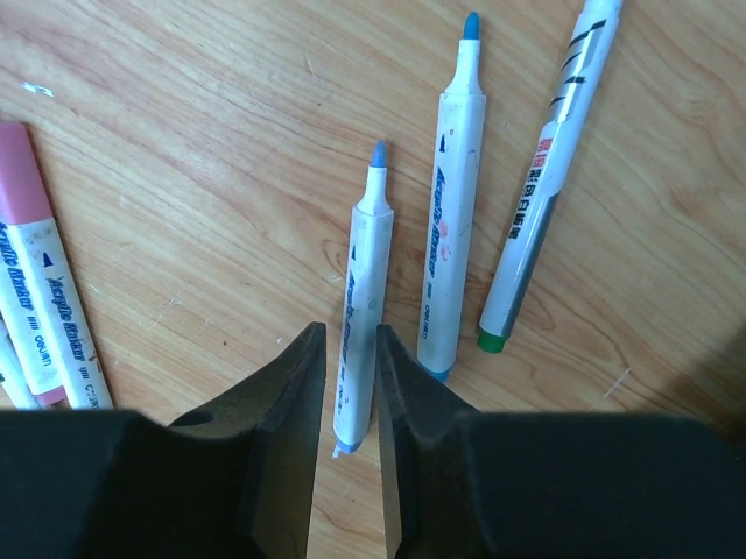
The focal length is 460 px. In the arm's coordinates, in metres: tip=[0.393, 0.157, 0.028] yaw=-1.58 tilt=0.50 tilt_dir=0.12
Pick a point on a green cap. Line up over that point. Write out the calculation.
Green cap: pixel (491, 342)
Going straight down, the gripper lands at: (350, 335)
Offset right in the image: about 0.046 m
Offset up in the image: about -0.002 m
Image right, in the arm's axes = (cos(yaw), sin(yaw)) = (cos(-1.58), sin(-1.58)) = (-0.009, -1.000)
Image up, in the arm's axes = (-sin(yaw), cos(yaw)) = (1.000, -0.009)
Move = offset right * image right + offset up * image up = 0.046 * (-0.009, -1.000) + (-0.002) * (1.000, -0.009) = (-0.002, -0.046) m
New position = tip + move = (0.393, 0.157) + (-0.002, -0.046) = (0.391, 0.111) m
Length of the move = sqrt((-0.002)^2 + (-0.046)^2) = 0.046 m
Lined up to begin with (within 0.02 m)? 0.046 >= 0.02, so no
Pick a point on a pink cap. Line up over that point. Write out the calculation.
Pink cap: pixel (25, 203)
Going straight down, the gripper lands at: (350, 335)
Offset right in the image: about -0.102 m
Offset up in the image: about 0.041 m
Image right, in the arm's axes = (cos(yaw), sin(yaw)) = (cos(-1.58), sin(-1.58)) = (-0.009, -1.000)
Image up, in the arm's axes = (-sin(yaw), cos(yaw)) = (1.000, -0.009)
Move = offset right * image right + offset up * image up = -0.102 * (-0.009, -1.000) + 0.041 * (1.000, -0.009) = (0.042, 0.102) m
New position = tip + move = (0.393, 0.157) + (0.042, 0.102) = (0.435, 0.259) m
Length of the move = sqrt(0.042^2 + 0.102^2) = 0.110 m
Lined up to begin with (within 0.02 m)? 0.110 >= 0.02, so no
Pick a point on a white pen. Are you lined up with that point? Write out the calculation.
White pen: pixel (597, 23)
Going straight down, the gripper lands at: (350, 335)
Offset right in the image: about 0.063 m
Offset up in the image: about 0.091 m
Image right, in the arm's axes = (cos(yaw), sin(yaw)) = (cos(-1.58), sin(-1.58)) = (-0.009, -1.000)
Image up, in the arm's axes = (-sin(yaw), cos(yaw)) = (1.000, -0.009)
Move = offset right * image right + offset up * image up = 0.063 * (-0.009, -1.000) + 0.091 * (1.000, -0.009) = (0.090, -0.064) m
New position = tip + move = (0.393, 0.157) + (0.090, -0.064) = (0.483, 0.093) m
Length of the move = sqrt(0.090^2 + (-0.064)^2) = 0.110 m
Lined up (within 0.02 m)? 0.110 >= 0.02, so no
